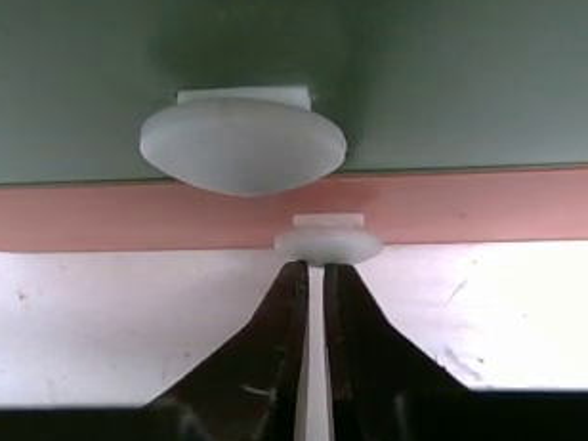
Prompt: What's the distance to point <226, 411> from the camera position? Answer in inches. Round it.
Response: 3 inches

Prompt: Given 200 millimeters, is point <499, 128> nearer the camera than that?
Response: Yes

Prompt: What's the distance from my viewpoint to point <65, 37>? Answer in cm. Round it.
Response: 7 centimeters

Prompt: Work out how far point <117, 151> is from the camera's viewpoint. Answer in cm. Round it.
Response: 11 centimeters

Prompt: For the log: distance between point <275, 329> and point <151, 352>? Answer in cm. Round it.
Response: 9 centimeters

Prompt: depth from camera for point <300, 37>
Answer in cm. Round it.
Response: 7 centimeters

